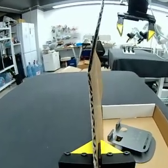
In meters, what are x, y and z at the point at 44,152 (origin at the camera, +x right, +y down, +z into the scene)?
(-0.082, 0.132, 0.198)

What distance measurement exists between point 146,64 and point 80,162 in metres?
1.251

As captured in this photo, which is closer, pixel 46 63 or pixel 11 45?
pixel 11 45

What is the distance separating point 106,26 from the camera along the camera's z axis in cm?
431.1

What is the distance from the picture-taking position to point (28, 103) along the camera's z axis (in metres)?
0.396

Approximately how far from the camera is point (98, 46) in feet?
11.519

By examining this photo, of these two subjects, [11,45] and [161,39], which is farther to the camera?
[11,45]

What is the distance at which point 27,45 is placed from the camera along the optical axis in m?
3.739

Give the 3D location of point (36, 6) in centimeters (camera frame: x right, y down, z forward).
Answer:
(-204.2, -322.9, 388.1)

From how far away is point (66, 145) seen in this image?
21.3 centimetres

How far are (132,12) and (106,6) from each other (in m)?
4.746

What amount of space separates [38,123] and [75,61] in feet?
13.271

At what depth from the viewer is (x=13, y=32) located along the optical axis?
10.504 feet

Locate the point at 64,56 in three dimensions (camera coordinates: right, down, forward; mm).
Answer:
(-758, -1088, 4554)

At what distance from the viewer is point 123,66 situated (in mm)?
1136

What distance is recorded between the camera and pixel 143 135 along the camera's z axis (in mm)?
191

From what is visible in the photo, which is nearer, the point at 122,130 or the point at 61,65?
the point at 122,130

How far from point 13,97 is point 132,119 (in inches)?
19.02

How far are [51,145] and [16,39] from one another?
4222 millimetres

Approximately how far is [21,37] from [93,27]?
276.6 cm

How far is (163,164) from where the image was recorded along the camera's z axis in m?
0.133

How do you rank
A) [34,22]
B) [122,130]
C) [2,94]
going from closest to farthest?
[122,130] < [2,94] < [34,22]

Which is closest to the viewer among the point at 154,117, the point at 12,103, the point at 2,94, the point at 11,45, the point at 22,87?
the point at 154,117
